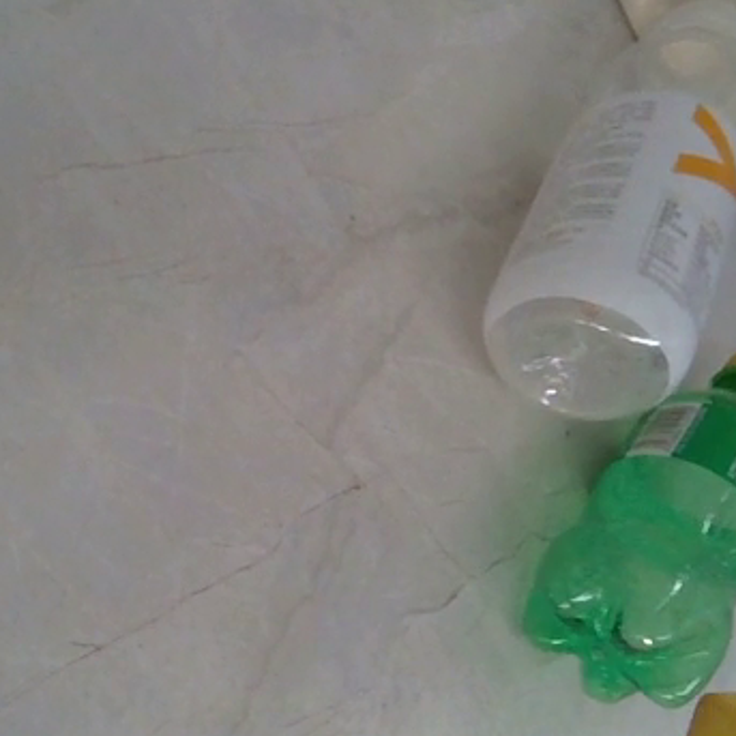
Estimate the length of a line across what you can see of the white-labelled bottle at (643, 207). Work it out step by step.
Real size ≈ 6.3 cm
Edges: (550, 168), (728, 243)
Apparent size = √((728 − 550)² + (243 − 168)²) = 193 px
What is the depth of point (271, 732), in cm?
24.0
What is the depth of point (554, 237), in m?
0.265
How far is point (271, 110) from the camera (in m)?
0.265
